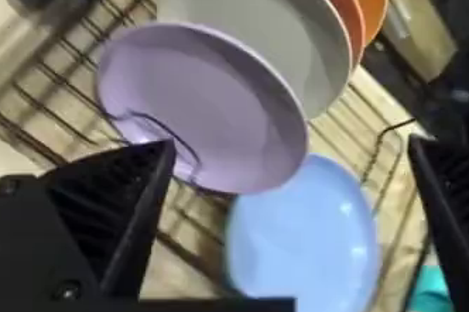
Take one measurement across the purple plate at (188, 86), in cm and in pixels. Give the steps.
True span: about 16.1 cm
Edge pixels: (113, 39), (294, 172)
Span in pixels = sqrt((294 - 113)^2 + (172 - 39)^2) = 225 px
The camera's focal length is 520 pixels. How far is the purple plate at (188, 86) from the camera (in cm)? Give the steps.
Distance = focal length * true span / span in pixels = 520 * 16.1 / 225 = 37.2 cm
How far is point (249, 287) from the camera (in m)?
0.457
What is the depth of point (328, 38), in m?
0.429
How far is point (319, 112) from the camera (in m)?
0.472
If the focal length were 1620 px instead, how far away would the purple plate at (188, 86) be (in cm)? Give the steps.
Distance = focal length * true span / span in pixels = 1620 * 16.1 / 225 = 115.9 cm
